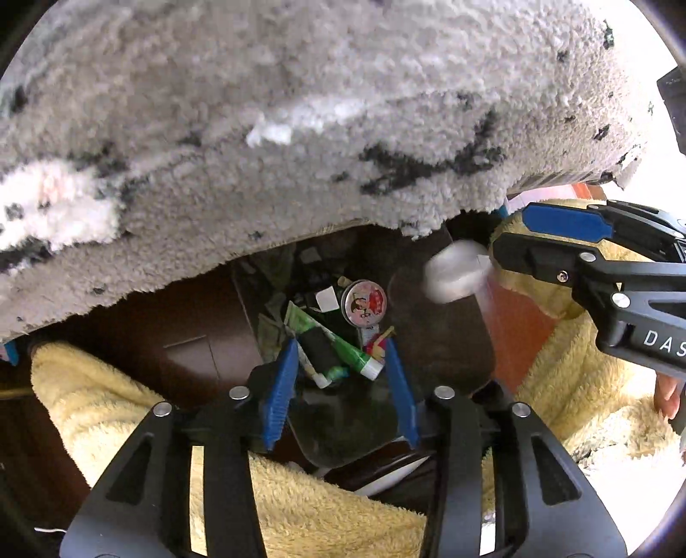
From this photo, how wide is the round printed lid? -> Side to side, the width of the round printed lid is about 0.066 m.
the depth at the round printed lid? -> The distance between the lens and the round printed lid is 0.368 m.
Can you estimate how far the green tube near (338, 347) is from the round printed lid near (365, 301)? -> The estimated distance from the green tube to the round printed lid is 0.074 m.
